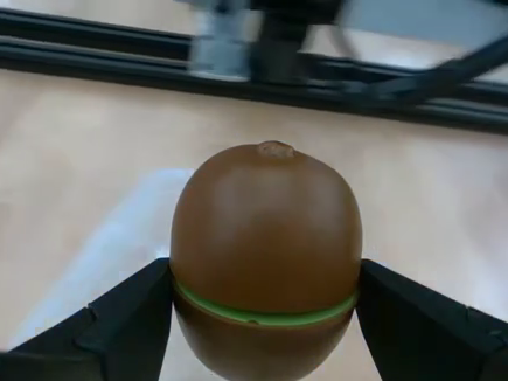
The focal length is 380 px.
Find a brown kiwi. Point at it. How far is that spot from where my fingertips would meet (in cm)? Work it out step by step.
Where the fingertips would meet: at (269, 280), depth ≈ 11.0 cm
Brown kiwi: at (265, 277), depth ≈ 8.2 cm
Ahead = object depth - fingertip depth = 8.2 - 11.0 = -2.8 cm
Right of the fingertips ≈ -0.3 cm
Down from the fingertips ≈ -0.5 cm
Straight-line distance = √(ahead² + right² + down²) = √((-2.8)² + (-0.3)² + (-0.5)²) = 2.9 cm
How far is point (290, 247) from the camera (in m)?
0.081
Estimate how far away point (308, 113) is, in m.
0.392
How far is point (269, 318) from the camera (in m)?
0.084
